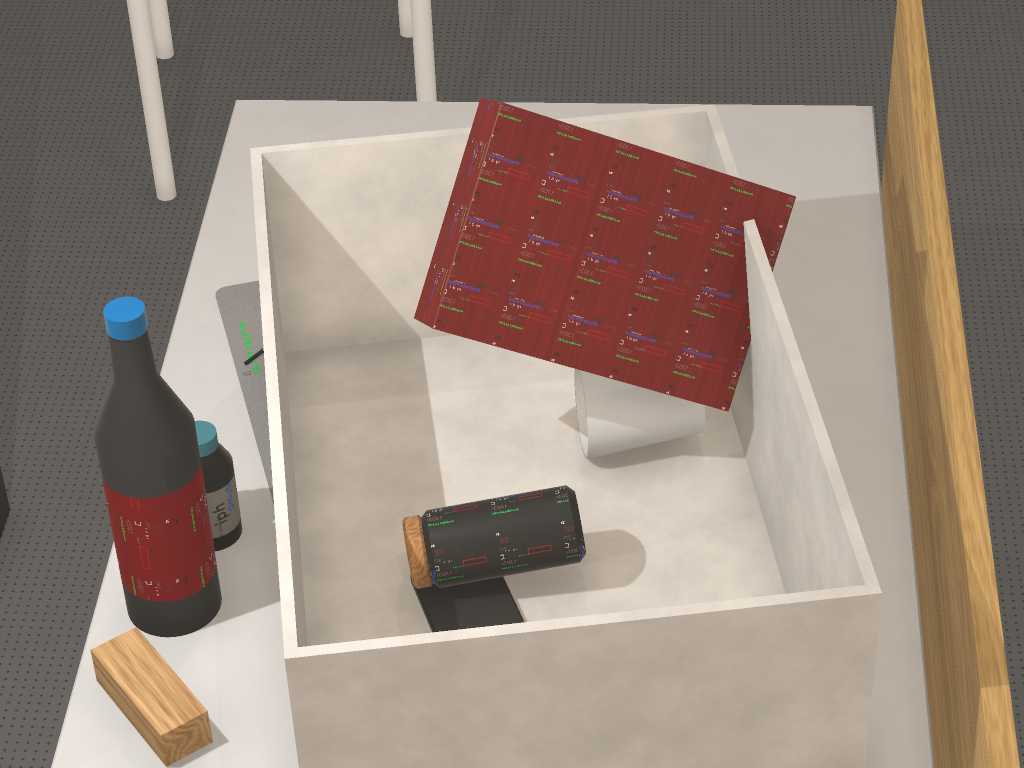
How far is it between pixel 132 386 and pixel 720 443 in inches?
21.39

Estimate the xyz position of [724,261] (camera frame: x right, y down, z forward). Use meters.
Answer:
(0.171, -0.099, 1.921)

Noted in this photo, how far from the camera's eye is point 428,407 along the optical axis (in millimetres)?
2091

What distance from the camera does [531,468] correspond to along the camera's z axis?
2025mm

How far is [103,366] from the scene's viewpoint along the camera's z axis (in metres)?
3.114

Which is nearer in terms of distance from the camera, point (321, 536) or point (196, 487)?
point (196, 487)

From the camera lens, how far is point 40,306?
126.63 inches

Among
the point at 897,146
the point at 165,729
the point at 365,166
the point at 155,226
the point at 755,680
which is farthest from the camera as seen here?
the point at 155,226

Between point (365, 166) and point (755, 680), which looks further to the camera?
point (365, 166)

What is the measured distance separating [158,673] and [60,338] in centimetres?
141.6

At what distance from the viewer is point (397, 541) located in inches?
77.23

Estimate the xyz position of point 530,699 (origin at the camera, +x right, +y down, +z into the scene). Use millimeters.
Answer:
(13, 214, 1619)

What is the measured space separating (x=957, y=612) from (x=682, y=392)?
0.296m

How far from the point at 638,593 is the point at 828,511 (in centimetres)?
25.4

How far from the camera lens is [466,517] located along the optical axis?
1.874 m

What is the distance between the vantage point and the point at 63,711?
265.0 cm

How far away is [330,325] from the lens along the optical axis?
2.143 meters

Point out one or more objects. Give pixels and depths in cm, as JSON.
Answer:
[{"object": "jar", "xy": [494, 537], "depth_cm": 186.6}, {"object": "cup", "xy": [629, 415], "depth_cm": 198.5}]
